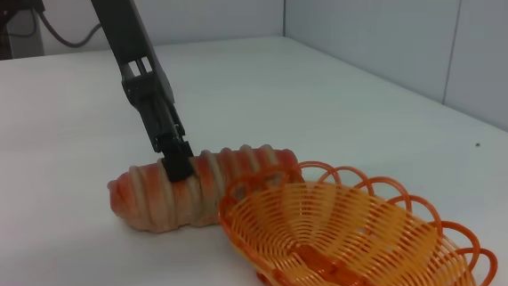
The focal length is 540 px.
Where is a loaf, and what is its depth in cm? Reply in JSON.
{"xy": [152, 200], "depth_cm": 36.3}
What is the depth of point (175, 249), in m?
0.366
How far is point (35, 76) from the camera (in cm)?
72.0
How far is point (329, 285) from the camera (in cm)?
31.2
